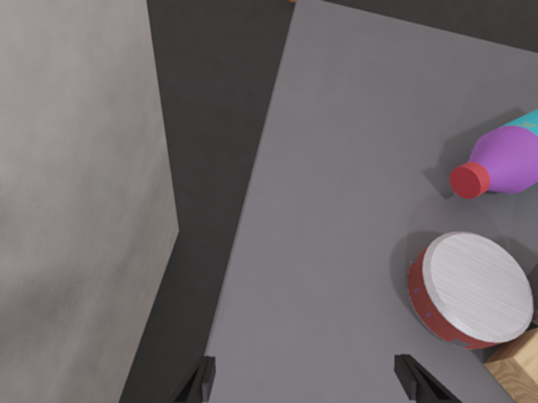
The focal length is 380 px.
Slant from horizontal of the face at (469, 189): 90°
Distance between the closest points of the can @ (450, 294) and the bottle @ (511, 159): 4 cm
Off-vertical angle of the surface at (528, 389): 0°
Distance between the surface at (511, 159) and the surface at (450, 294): 14 cm
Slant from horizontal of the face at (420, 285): 89°
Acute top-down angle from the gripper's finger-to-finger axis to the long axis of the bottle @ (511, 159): 30°
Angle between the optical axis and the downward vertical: 32°
